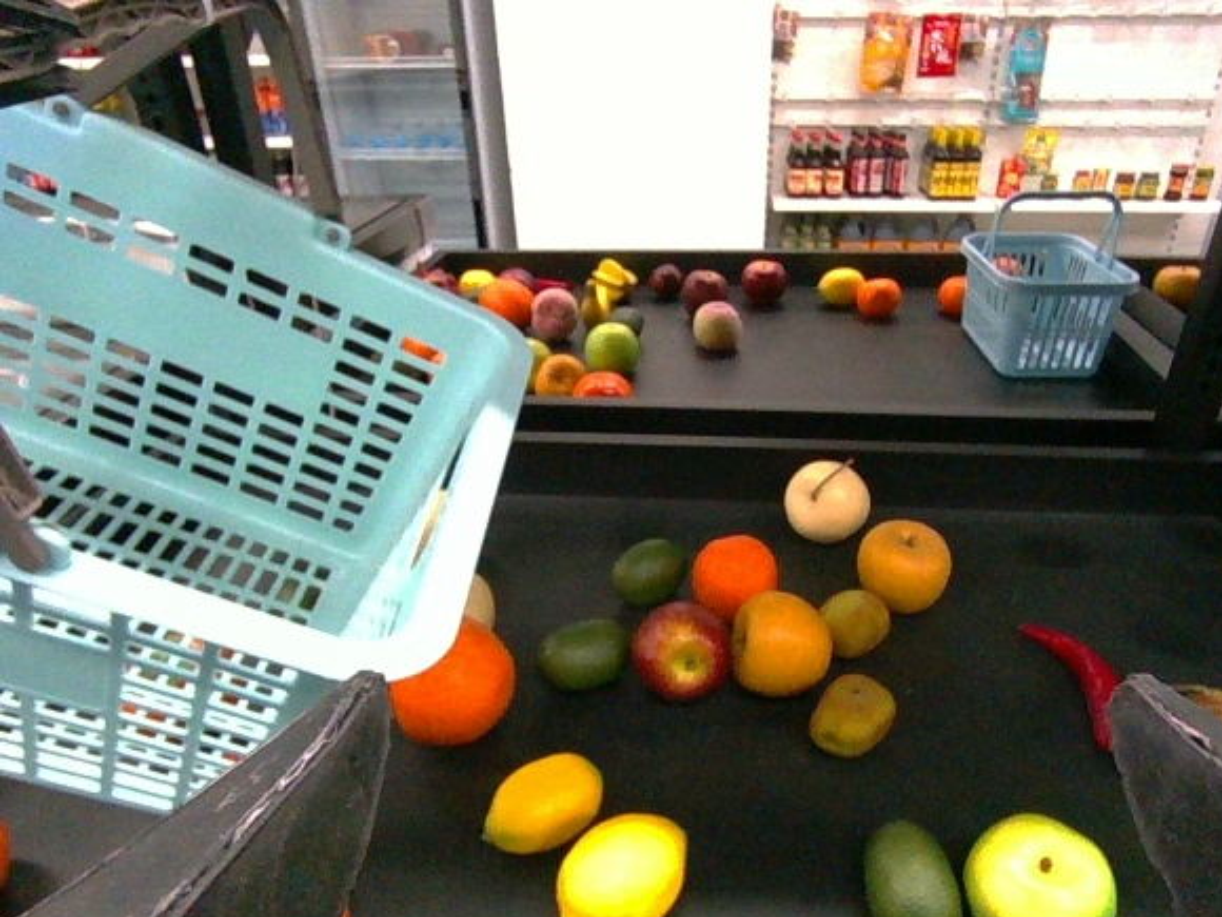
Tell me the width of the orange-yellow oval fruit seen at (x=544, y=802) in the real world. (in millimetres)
58 mm
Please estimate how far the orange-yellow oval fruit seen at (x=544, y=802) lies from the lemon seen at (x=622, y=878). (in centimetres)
8.3 cm
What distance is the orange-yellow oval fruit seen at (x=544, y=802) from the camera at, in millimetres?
565 mm
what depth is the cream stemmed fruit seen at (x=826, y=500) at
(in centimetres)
88.2 cm
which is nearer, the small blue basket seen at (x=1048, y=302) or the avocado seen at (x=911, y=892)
the avocado
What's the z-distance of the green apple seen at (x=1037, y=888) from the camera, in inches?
19.1 in
